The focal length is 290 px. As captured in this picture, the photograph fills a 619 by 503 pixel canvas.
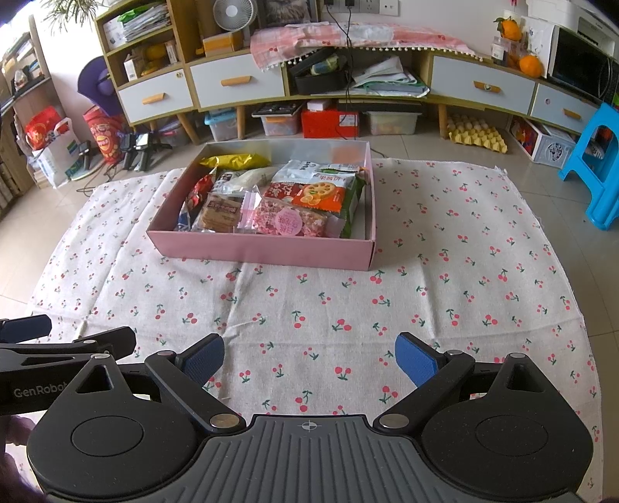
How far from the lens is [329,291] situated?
27.7cm

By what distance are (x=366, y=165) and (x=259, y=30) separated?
950mm

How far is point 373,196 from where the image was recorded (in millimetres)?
293

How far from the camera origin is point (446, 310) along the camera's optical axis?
0.25m

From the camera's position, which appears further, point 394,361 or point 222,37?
point 222,37

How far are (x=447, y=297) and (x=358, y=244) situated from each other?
0.341ft

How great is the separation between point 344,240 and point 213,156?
24.1cm

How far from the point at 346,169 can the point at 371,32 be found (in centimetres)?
82.2

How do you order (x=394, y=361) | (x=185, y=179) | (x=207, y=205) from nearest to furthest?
(x=394, y=361) → (x=207, y=205) → (x=185, y=179)

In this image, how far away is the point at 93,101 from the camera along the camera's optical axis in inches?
34.79

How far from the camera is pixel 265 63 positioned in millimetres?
821

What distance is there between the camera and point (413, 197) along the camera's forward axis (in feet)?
1.16

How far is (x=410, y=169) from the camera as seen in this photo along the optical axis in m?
0.39

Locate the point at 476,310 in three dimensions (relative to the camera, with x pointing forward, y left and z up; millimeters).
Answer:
(247, -162, -43)

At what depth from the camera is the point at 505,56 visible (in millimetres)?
674

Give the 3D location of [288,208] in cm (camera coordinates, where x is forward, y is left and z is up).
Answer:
(26.4, 2.1, 5.4)

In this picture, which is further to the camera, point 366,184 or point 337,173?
point 366,184
